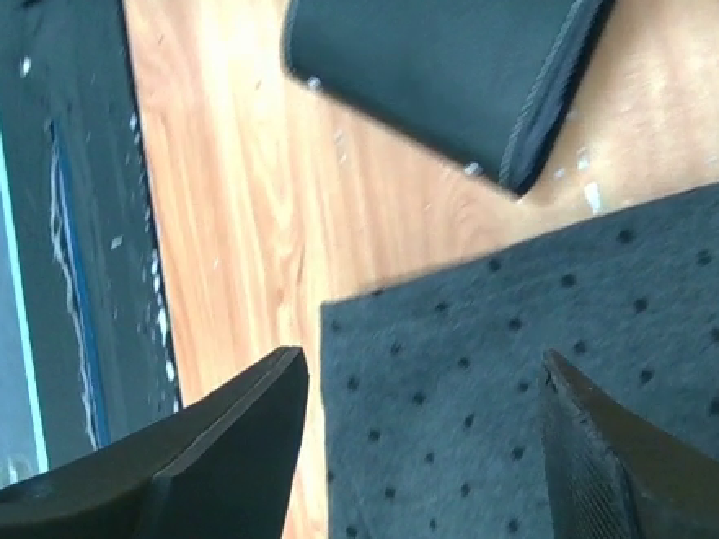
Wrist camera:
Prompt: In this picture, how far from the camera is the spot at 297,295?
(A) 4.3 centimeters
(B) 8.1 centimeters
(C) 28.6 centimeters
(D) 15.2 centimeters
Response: C

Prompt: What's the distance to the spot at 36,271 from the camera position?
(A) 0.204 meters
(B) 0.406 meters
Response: B

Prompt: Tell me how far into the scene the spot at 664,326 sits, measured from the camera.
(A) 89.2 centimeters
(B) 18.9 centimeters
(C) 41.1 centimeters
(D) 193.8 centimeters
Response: B

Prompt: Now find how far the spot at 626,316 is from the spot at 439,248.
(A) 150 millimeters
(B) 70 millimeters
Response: B

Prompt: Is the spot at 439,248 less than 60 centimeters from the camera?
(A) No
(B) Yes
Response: B

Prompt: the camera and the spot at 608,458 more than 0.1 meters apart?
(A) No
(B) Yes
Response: A

